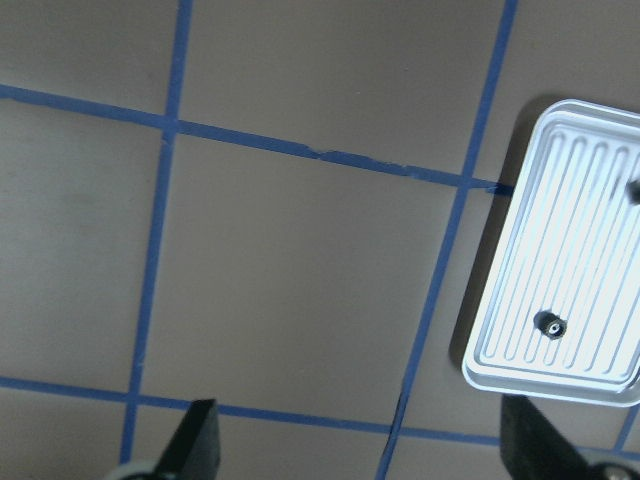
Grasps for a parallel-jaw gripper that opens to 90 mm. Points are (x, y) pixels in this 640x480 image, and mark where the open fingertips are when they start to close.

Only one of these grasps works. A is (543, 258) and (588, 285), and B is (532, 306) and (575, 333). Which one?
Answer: B

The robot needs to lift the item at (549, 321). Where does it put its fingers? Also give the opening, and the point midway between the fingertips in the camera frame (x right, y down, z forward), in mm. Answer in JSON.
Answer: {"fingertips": [[535, 342], [566, 307]], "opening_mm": 42, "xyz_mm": [209, 78, 425]}

